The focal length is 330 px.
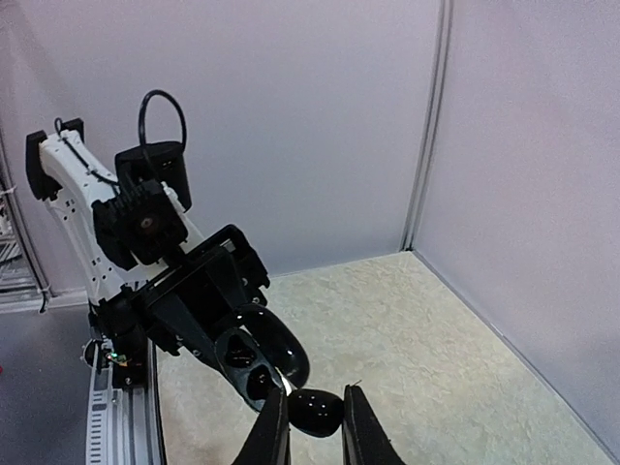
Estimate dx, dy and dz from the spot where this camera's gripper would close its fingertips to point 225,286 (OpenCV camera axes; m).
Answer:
(-0.054, -0.019, 0.103)

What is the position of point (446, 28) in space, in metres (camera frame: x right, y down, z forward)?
(0.335, -0.504, 0.669)

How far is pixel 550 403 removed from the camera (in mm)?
472

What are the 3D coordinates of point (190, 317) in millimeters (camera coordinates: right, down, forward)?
(-73, 52, 186)

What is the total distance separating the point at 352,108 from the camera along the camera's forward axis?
2.353 feet

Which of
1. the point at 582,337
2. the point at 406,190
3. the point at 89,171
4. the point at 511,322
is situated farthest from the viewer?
the point at 406,190

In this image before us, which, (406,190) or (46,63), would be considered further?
(406,190)

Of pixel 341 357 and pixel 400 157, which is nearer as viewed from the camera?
pixel 341 357

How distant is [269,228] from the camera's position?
2.588 ft

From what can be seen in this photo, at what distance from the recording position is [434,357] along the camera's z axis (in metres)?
0.60

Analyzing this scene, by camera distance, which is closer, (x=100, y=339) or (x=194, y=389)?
(x=100, y=339)

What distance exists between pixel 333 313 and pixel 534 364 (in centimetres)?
47.2

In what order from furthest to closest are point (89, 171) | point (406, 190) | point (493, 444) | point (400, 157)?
1. point (406, 190)
2. point (400, 157)
3. point (493, 444)
4. point (89, 171)

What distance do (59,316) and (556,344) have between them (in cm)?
108.9

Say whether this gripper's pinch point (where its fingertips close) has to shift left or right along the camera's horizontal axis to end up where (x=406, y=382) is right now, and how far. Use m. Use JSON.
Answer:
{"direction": "right", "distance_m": 0.174}

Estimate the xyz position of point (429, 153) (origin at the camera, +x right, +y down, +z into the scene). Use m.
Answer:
(0.319, -0.209, 0.836)

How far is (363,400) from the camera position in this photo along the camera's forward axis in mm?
79

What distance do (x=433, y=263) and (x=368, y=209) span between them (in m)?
0.24

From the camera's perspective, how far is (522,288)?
603 mm

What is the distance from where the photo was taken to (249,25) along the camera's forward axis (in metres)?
0.55

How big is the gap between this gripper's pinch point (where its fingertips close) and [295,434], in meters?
0.45

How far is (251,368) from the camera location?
0.14 meters

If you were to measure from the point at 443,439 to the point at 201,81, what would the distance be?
0.78m

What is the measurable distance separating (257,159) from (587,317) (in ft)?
2.44

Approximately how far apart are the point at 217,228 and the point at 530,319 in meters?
0.73

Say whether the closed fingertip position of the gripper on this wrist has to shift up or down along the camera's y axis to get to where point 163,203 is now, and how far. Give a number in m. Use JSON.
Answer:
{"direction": "up", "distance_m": 0.067}

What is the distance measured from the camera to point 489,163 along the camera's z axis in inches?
25.85
